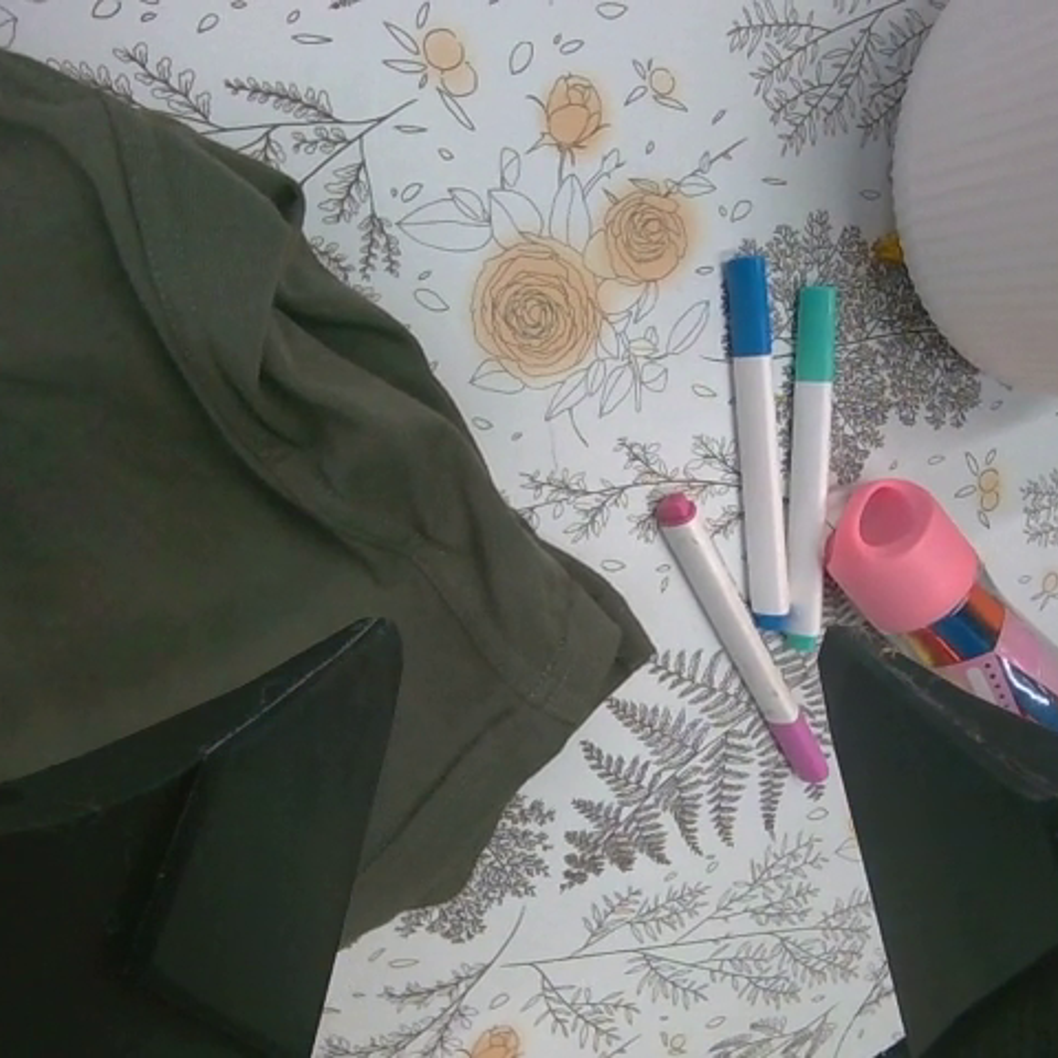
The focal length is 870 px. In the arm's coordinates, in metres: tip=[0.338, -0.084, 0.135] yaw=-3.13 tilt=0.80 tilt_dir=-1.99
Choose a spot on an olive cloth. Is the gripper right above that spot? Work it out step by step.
Olive cloth: at (192, 508)
Where the gripper would land: (484, 554)
Gap right in the picture ≈ -0.070 m
Gap up in the picture ≈ 0.016 m
Picture right, in the arm's axes = (cos(yaw), sin(yaw)) = (cos(-3.13), sin(-3.13)) = (-1.000, -0.012)
Picture up, in the arm's axes = (-sin(yaw), cos(yaw)) = (0.012, -1.000)
Move = gap right · picture right + gap up · picture up = -0.070 · (-1.000, -0.012) + 0.016 · (0.012, -1.000) = (0.070, -0.015) m
New position = tip + move = (0.338, -0.084) + (0.070, -0.015) = (0.408, -0.099) m
Length of the move = √(0.070² + (-0.015)²) = 0.072 m
Lined up (within 0.02 m)? 0.072 ≥ 0.02, so no
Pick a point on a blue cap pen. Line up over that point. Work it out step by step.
Blue cap pen: at (754, 441)
Where the gripper would land: (484, 554)
Gap right in the picture ≈ 0.094 m
Gap up in the picture ≈ 0.026 m
Picture right, in the arm's axes = (cos(yaw), sin(yaw)) = (cos(-3.13), sin(-3.13)) = (-1.000, -0.012)
Picture up, in the arm's axes = (-sin(yaw), cos(yaw)) = (0.012, -1.000)
Move = gap right · picture right + gap up · picture up = 0.094 · (-1.000, -0.012) + 0.026 · (0.012, -1.000) = (-0.094, -0.027) m
New position = tip + move = (0.338, -0.084) + (-0.094, -0.027) = (0.244, -0.111) m
Length of the move = √((-0.094)² + (-0.027)²) = 0.098 m
Already lined up (within 0.02 m)? 0.098 ≥ 0.02, so no
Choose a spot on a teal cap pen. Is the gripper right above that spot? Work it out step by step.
Teal cap pen: at (810, 463)
Where the gripper would land: (484, 554)
Gap right in the picture ≈ 0.114 m
Gap up in the picture ≈ 0.019 m
Picture right, in the arm's axes = (cos(yaw), sin(yaw)) = (cos(-3.13), sin(-3.13)) = (-1.000, -0.012)
Picture up, in the arm's axes = (-sin(yaw), cos(yaw)) = (0.012, -1.000)
Move = gap right · picture right + gap up · picture up = 0.114 · (-1.000, -0.012) + 0.019 · (0.012, -1.000) = (-0.114, -0.020) m
New position = tip + move = (0.338, -0.084) + (-0.114, -0.020) = (0.224, -0.104) m
Length of the move = √((-0.114)² + (-0.020)²) = 0.116 m
Lined up (within 0.02 m)? 0.116 ≥ 0.02, so no
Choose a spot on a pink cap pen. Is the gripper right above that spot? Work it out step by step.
Pink cap pen: at (732, 640)
Where the gripper would land: (484, 554)
Gap right in the picture ≈ 0.090 m
Gap up in the picture ≈ -0.040 m
Picture right, in the arm's axes = (cos(yaw), sin(yaw)) = (cos(-3.13), sin(-3.13)) = (-1.000, -0.012)
Picture up, in the arm's axes = (-sin(yaw), cos(yaw)) = (0.012, -1.000)
Move = gap right · picture right + gap up · picture up = 0.090 · (-1.000, -0.012) + (-0.040) · (0.012, -1.000) = (-0.090, 0.039) m
New position = tip + move = (0.338, -0.084) + (-0.090, 0.039) = (0.248, -0.045) m
Length of the move = √((-0.090)² + 0.039²) = 0.098 m
Lined up (within 0.02 m)? 0.098 ≥ 0.02, so no
